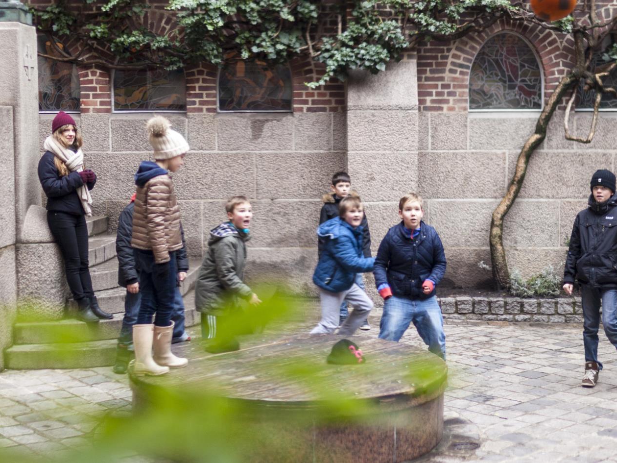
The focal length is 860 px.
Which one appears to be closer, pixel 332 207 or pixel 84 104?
pixel 332 207

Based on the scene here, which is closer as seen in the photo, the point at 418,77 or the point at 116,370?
the point at 116,370

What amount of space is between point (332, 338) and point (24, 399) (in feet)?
12.3

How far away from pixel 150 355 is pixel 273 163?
197 inches

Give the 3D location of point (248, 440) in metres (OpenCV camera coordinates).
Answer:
(-0.09, 0.30, 1.22)

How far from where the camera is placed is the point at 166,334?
5297 mm

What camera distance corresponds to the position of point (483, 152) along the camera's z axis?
9.62 metres

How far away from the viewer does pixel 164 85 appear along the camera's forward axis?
984 cm

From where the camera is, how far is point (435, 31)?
9.15 meters

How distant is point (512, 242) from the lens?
9.70 m

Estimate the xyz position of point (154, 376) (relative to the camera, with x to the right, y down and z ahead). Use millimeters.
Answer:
(-460, 432, 2575)

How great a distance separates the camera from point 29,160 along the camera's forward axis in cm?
746

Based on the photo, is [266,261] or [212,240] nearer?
[212,240]

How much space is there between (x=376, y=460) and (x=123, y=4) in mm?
6681

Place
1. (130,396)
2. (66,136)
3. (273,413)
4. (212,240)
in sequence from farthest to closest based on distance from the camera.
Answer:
(66,136) → (212,240) → (273,413) → (130,396)

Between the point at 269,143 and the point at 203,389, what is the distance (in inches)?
332

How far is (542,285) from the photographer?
9141mm

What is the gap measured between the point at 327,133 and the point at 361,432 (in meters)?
7.51

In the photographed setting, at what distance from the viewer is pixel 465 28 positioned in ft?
30.5

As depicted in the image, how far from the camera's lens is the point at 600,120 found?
952cm

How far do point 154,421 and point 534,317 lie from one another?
827 centimetres

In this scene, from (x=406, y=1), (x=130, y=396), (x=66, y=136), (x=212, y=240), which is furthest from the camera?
(x=406, y=1)

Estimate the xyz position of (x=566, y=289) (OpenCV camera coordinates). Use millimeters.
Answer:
(1922, 430, 6325)
